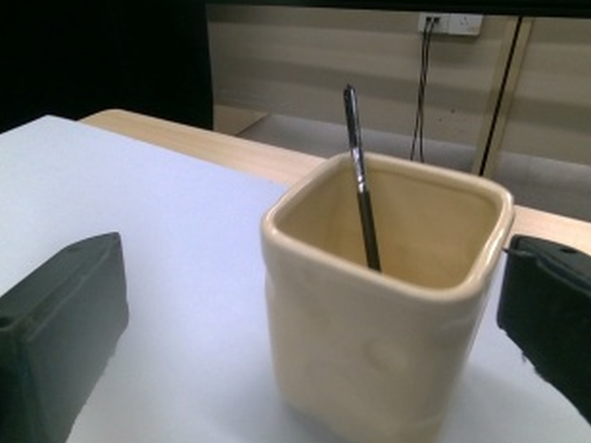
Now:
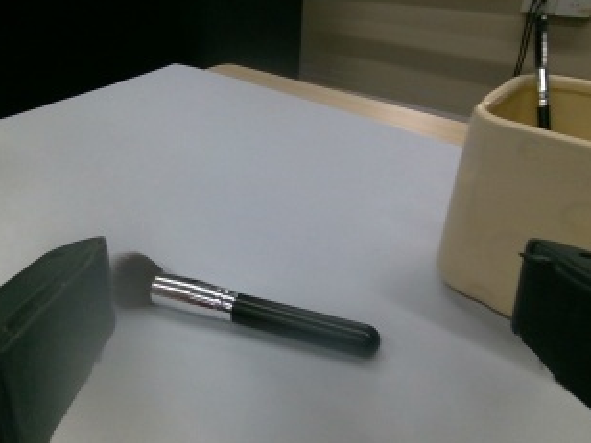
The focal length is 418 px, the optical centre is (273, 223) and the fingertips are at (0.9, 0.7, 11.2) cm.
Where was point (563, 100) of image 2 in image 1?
[384, 182]
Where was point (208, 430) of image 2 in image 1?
out of view
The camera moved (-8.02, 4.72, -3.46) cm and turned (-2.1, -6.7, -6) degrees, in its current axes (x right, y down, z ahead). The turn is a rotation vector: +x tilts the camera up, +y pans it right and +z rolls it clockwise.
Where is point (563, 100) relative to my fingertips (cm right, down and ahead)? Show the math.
In image 1: (384, 182)
Lens distortion: small
Without the rotation = (384, 182) rotated by (2.1, 6.7, 6) degrees = (443, 180)
Disparity in x = 443 − 563 = -120 px
Pixels from centre = 443 − 273 = 170 px
Depth = (focal length × move right − pixels from centre × move ahead) / disparity = (418 × (-8.02) − 170 × (-3.46)) / (-120) = (-3352.36 − (-588.2)) / (-120) = -2764.16 / (-120) = 23.0 cm
Right of the camera = (x − centre x) × depth / focal length = (563 − 273) × 23.0 / 418 = 16.0 cm
Down from the camera = (y − centre y) × depth / focal length = (100 − 223) × 23.0 / 418 = -6.8 cm
From the fingertips = (right, down, depth) − fingertips = (16.0, -6.8, 23.0) − (0.9, 0.7, 11.2) = (15.1, -7.5, 11.8) cm
Between the fingers? no
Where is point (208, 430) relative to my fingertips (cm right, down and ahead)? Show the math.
In image 1: out of view, so can't triangulate
Depth ≈ 18.9 cm
Right of the camera ≈ -3.0 cm
Down from the camera ≈ 9.5 cm
From the fingertips = (right, down, depth) − fingertips = (-3.0, 9.5, 18.9) − (0.9, 0.7, 11.2) = (-3.9, 8.8, 7.7) cm
Between the fingers? no
